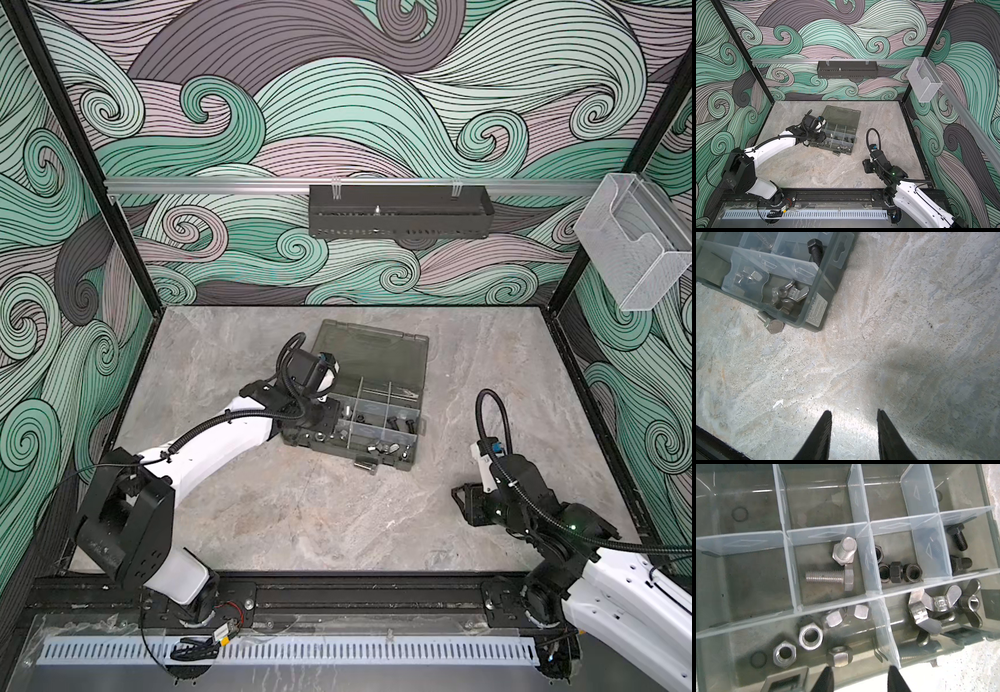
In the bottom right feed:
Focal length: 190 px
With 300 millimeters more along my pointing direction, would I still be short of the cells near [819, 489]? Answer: No.
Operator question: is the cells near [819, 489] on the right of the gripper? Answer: No.
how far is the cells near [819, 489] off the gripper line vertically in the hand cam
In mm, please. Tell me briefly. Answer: Move 64 millimeters up.
